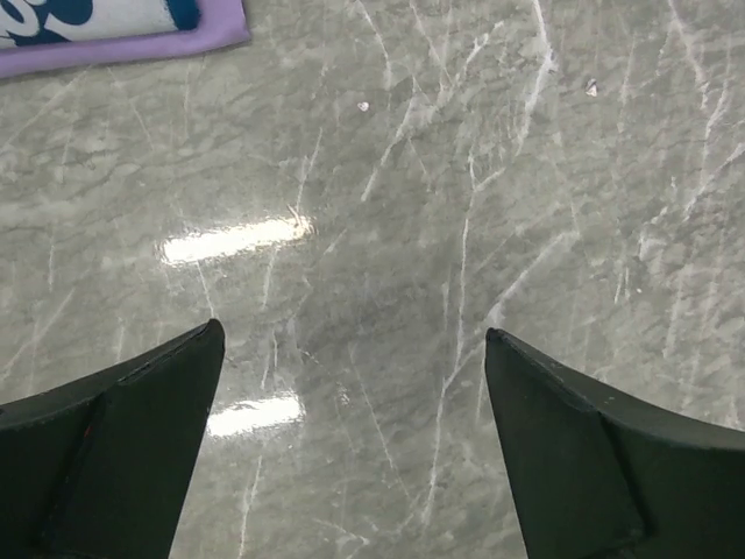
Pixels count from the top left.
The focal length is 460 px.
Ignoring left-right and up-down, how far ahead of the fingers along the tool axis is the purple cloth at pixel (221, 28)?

0.23 m.

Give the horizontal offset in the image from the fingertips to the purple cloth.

Left 0.09 m.

